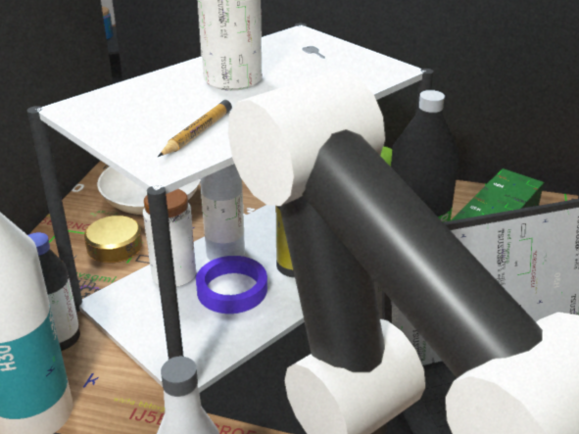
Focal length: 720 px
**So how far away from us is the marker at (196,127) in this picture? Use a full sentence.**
The distance from the camera to the marker at (196,127) is 0.791 m.

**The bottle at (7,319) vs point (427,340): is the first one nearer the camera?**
No.

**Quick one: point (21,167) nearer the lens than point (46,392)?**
No.

